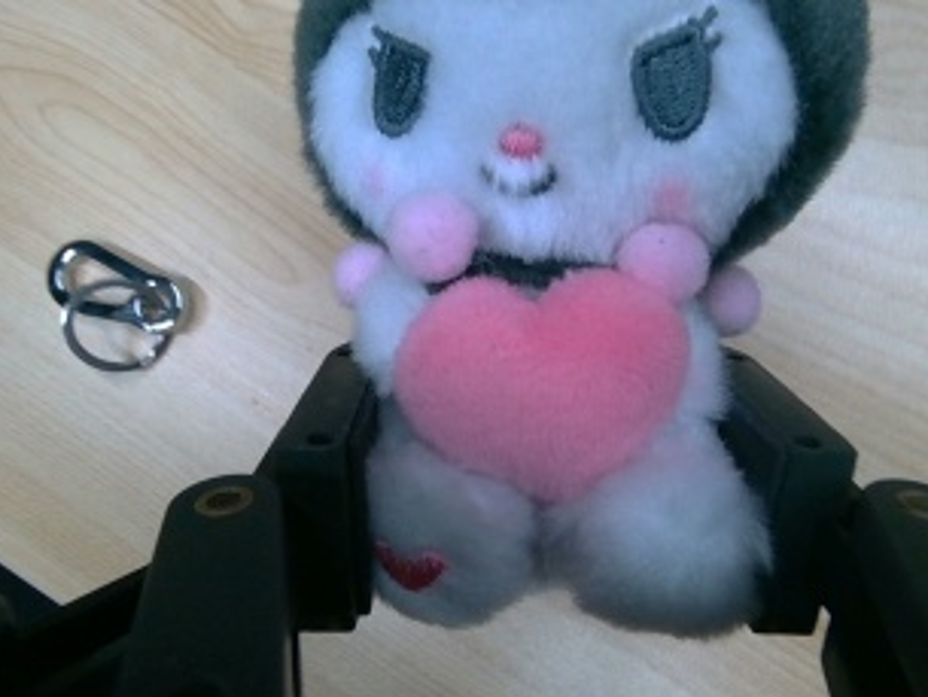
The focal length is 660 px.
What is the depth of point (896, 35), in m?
0.189
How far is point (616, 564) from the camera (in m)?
0.074
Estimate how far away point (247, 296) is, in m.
0.209
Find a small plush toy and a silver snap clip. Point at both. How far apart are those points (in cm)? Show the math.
Small plush toy: at (567, 147), depth ≈ 7.7 cm
Silver snap clip: at (132, 296), depth ≈ 20.5 cm
Difference in the image plane ≈ 11.8 cm
Depth difference = 20.5 - 7.7 = 12.8 cm
Straight-line distance = √(difference in the image plane² + depth difference²) = √(11.8² + 12.8²) = 17.4 cm
